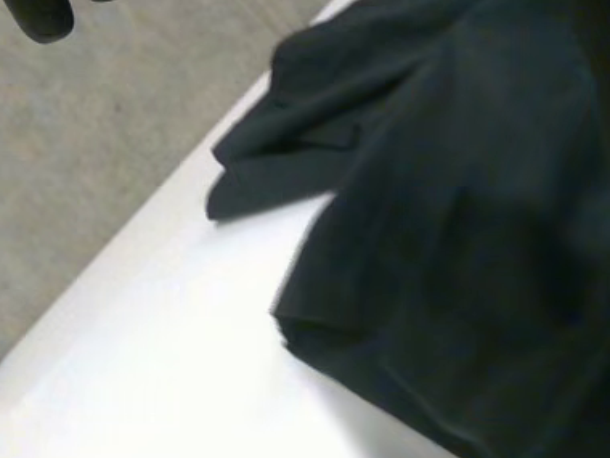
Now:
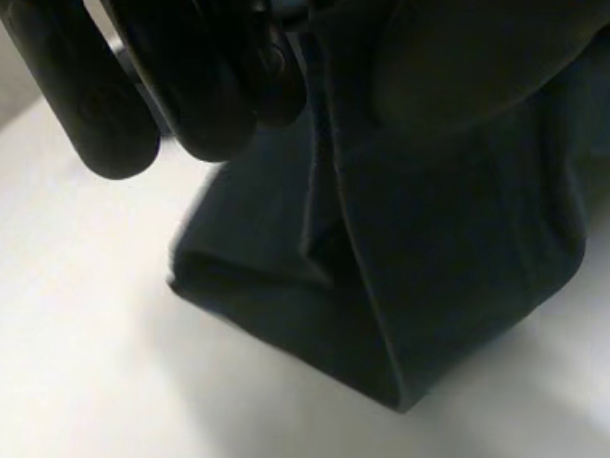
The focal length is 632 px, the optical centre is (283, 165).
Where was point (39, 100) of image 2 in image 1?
[177, 169]
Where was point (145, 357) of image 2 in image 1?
[275, 410]
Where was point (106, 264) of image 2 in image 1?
[240, 325]
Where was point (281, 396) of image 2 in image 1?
[385, 444]
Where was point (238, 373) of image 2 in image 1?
[349, 424]
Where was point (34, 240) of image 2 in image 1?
[182, 303]
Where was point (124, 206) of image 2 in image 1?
[252, 270]
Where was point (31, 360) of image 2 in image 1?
[186, 412]
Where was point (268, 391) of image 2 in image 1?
[374, 440]
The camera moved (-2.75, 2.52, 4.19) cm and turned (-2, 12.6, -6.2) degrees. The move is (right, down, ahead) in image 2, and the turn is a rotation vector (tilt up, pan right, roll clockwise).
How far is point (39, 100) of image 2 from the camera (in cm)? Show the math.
In image 1: (177, 169)
Lens distortion: small
Corrected for the turn = (177, 169) rotated by (2, -12.6, 6.2) degrees = (28, 126)
Disparity in y = 126 - 100 = 26 px
Pixels from centre = 126 - 165 = -39 px
Depth = (focal length * move down - pixels from centre * move ahead) / disparity = (632 * 2.52 - (-39) * 4.19) / 26 = (1592.64 - (-163.41)) / 26 = 1756.05 / 26 = 67.5 cm
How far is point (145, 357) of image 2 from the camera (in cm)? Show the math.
In image 1: (275, 410)
Lens distortion: small
Corrected for the turn = (275, 410) rotated by (2, -12.6, 6.2) degrees = (108, 382)
Disparity in x = 108 - 145 = -37 px
Pixels from centre = 108 - 283 = -175 px
Depth = (focal length * move right - pixels from centre * move ahead) / disparity = (632 * (-2.75) - (-175) * 4.19) / (-37) = (-1738 - (-733.25)) / (-37) = -1004.75 / (-37) = 27.2 cm
